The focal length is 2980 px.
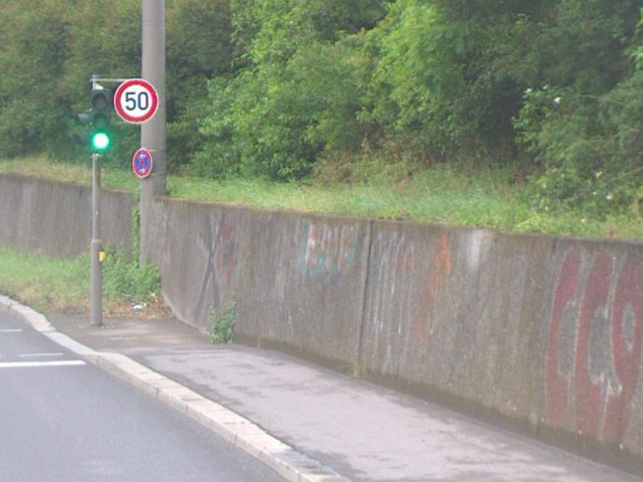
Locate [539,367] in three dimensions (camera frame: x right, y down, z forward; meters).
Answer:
(1.63, 0.95, 22.51)

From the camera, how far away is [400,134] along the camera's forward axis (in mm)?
37932

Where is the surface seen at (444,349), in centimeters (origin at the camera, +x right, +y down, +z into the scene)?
(108, 95, 2637)

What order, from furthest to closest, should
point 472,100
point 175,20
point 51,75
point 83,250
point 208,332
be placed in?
point 51,75, point 83,250, point 175,20, point 208,332, point 472,100

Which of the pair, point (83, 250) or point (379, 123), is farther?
point (83, 250)

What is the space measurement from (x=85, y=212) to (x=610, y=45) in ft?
79.0

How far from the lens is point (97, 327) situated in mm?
38241

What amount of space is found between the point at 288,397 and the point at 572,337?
530cm

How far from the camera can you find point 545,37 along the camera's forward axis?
91.0 ft

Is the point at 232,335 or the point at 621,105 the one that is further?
the point at 232,335

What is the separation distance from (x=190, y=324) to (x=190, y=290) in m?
2.76

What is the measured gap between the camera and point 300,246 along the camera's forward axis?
34413 mm

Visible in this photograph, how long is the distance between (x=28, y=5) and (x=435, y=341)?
90.3ft

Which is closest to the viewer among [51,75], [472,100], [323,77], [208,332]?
[472,100]

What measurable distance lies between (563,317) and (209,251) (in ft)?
62.2

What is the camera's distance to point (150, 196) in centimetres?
4541

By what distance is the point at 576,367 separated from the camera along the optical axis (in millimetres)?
21303

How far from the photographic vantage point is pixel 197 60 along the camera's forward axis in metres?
47.7

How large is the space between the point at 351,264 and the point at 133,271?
453 inches

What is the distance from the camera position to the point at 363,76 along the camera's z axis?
37396mm

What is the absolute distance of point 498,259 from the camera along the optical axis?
2430cm

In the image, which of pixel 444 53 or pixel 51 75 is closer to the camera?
pixel 444 53

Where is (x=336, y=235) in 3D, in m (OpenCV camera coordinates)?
(0.16, -0.06, 32.39)
